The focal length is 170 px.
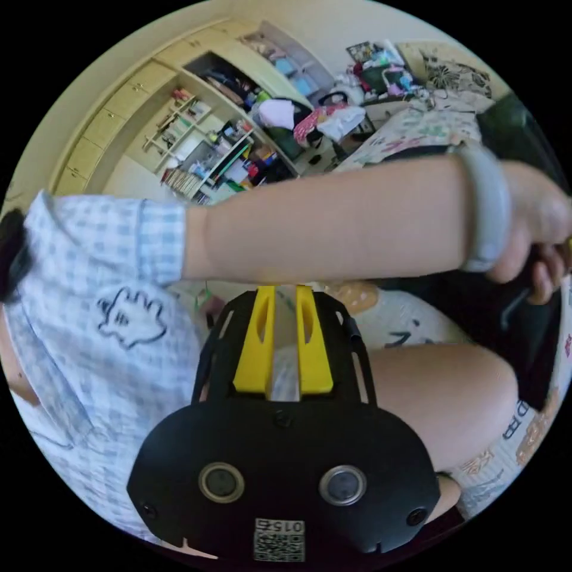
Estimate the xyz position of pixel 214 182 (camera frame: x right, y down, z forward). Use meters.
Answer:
(-0.923, -1.420, 1.850)

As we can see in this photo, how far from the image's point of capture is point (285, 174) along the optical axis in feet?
6.824

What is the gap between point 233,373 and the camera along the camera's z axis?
6.3 cm

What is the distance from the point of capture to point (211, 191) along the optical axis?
1.886 meters

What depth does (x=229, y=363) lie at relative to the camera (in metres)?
0.067

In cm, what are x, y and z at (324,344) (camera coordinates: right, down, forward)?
(1.9, 2.6, 7.5)

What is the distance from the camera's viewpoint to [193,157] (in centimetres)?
177.7

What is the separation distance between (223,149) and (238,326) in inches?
100.35

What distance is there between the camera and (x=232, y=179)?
211.0 centimetres

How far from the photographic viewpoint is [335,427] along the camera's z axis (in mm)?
41

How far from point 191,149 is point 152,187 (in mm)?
839

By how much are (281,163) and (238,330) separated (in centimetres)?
260.5

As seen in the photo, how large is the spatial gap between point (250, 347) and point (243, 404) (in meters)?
0.029

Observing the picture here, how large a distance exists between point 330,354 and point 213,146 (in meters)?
2.862

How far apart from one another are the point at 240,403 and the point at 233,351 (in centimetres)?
2.8

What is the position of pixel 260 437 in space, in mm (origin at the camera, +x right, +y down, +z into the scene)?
(-7, 45, 39)

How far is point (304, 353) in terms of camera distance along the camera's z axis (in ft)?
0.234

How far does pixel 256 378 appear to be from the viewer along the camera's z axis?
0.202 ft
